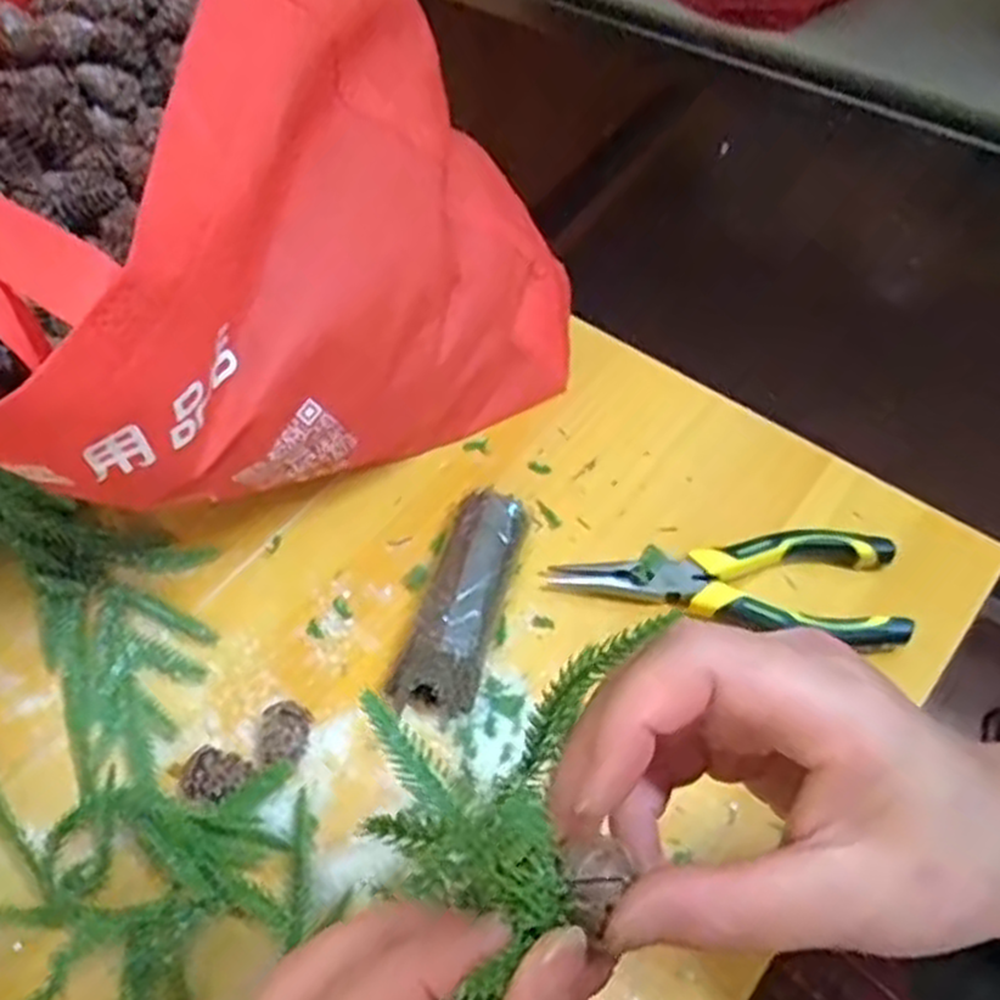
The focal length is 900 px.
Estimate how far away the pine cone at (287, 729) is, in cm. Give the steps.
Edge pixels: (285, 700), (286, 761)
Physical size parallel to the image plane ≈ 2.7 cm
Size in pixels = √((286 − 285)² + (761 − 700)²) = 61 px
Distance = focal length × physical size / size in pixels = 900 × 2.7 / 61 = 39.8 cm
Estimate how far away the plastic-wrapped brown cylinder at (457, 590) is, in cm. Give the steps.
Edge pixels: (510, 495), (421, 710)
Physical size parallel to the image plane ≈ 10.9 cm
Size in pixels = √((510 − 421)² + (710 − 495)²) = 233 px
Distance = focal length × physical size / size in pixels = 900 × 10.9 / 233 = 42.1 cm
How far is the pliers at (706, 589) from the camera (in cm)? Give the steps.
Edge pixels: (552, 565), (911, 635)
Physical size parallel to the image plane ≈ 17.2 cm
Size in pixels = √((911 − 552)² + (635 − 565)²) = 366 px
Distance = focal length × physical size / size in pixels = 900 × 17.2 / 366 = 42.3 cm
